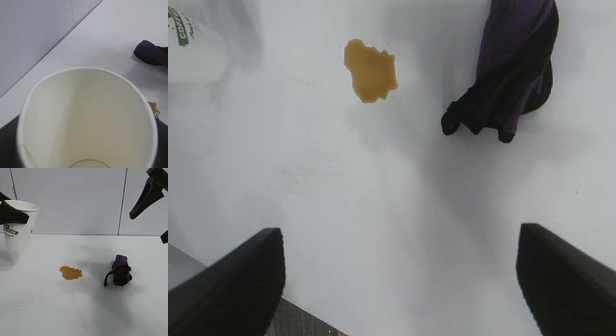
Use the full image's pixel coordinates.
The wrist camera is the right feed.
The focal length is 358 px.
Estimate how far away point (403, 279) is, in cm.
35.7
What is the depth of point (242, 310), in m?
0.092
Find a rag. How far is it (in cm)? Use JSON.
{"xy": [518, 64], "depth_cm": 24.3}
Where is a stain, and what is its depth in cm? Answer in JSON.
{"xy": [371, 69], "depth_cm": 35.1}
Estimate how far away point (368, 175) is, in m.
0.369
